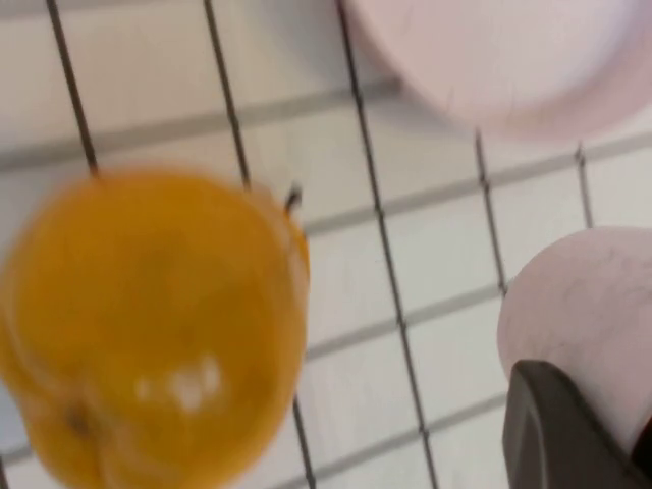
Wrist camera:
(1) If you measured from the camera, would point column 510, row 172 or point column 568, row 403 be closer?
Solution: Point column 568, row 403
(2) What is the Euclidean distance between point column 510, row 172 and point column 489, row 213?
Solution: 23 mm
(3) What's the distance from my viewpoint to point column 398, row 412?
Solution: 273 mm
